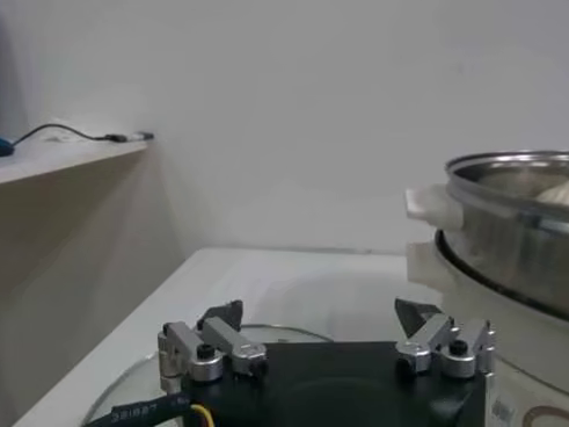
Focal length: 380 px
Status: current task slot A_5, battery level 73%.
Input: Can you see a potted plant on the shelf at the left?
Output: No, there isn't one.
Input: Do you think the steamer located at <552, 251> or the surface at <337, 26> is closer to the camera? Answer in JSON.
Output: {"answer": "steamer located at <552, 251>"}
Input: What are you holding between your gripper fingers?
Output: I'm not holding anything between my gripper fingers.
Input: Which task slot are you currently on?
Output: I'm currently on task slot A_5.
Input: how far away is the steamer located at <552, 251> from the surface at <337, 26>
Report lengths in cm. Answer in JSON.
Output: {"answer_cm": 50.3}
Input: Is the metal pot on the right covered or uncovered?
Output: The metal pot on the right is uncovered.
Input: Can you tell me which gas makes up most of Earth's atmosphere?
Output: Nitrogen.
